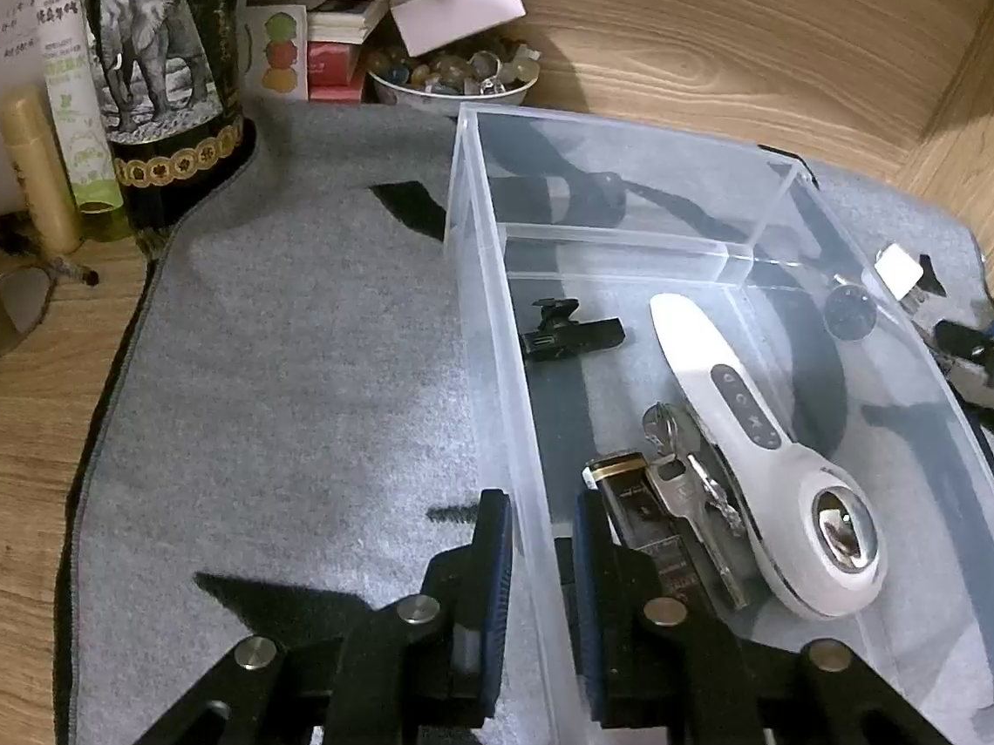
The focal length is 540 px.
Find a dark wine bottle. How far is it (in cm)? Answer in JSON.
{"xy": [154, 18], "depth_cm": 12.3}
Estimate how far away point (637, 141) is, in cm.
20.6
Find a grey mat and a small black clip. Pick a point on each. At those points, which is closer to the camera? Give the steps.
Grey mat: at (267, 369), depth ≈ 18.4 cm
Small black clip: at (568, 335), depth ≈ 20.6 cm
Depths: 18.4 < 20.6
Closer: grey mat
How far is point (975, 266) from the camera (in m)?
0.363
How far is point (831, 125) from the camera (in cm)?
41.9
